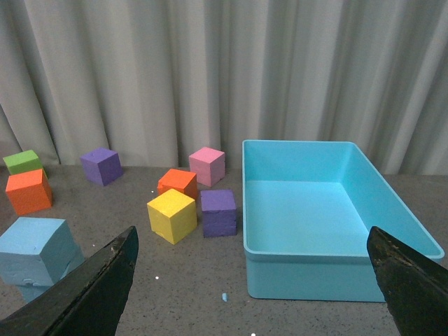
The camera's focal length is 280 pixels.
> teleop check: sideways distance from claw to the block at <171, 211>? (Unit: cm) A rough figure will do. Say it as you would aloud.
Left by nine centimetres.
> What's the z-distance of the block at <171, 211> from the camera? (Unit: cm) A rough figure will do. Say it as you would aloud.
Forty-five centimetres.
